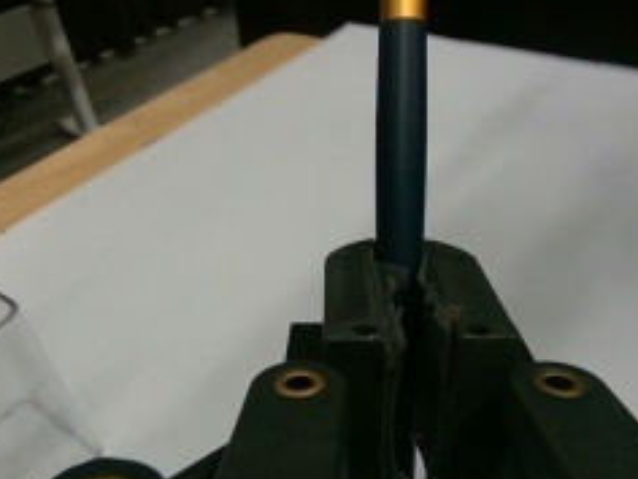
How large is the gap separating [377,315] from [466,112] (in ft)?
1.307

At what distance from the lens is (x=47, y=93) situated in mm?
2118

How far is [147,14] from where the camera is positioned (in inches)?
93.50

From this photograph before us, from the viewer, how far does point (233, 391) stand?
0.871 feet

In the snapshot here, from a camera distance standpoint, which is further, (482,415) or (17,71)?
(17,71)

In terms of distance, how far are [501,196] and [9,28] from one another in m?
1.584

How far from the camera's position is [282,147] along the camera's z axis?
0.435 meters

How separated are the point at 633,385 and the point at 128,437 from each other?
0.221 m

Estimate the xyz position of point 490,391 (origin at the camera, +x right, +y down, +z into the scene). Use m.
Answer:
(0.023, 0.020, 0.076)

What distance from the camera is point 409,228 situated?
9.3cm

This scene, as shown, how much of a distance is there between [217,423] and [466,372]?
7.79 inches

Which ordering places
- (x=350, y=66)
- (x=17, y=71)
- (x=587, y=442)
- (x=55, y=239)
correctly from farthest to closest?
(x=17, y=71)
(x=350, y=66)
(x=55, y=239)
(x=587, y=442)

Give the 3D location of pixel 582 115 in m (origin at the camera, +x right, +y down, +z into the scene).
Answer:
(0.195, -0.092, 0.432)

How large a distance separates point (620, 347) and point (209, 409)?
19.0 centimetres

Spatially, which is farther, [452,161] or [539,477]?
[452,161]

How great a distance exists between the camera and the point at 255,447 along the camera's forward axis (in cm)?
6.0

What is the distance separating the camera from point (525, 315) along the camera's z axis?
0.285m

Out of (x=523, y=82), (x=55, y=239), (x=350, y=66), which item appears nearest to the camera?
(x=55, y=239)

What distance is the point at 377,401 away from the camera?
7.8 centimetres

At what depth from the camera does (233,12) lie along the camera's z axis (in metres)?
2.639

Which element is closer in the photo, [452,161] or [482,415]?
[482,415]

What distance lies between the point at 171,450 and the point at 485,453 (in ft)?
0.636

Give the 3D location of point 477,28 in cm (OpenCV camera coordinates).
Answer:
(32.2, -42.7, 120.4)
